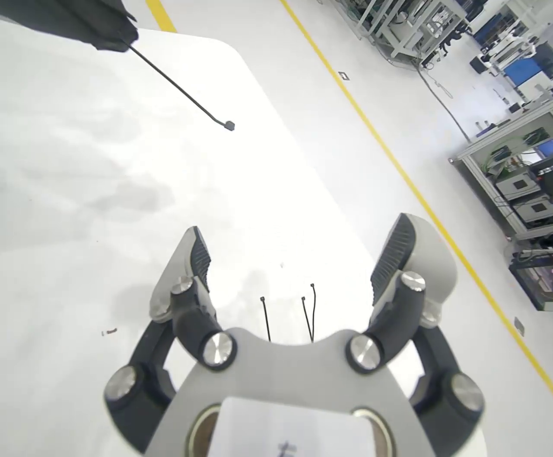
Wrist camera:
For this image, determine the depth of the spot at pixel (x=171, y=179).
28.7 centimeters

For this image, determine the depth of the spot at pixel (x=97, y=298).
20.6 centimeters

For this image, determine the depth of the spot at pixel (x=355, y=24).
283.0 centimeters

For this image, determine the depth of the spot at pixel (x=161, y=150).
29.7 centimeters

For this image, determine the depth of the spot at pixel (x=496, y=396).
125.8 centimeters

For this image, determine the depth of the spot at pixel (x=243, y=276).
28.0 centimeters

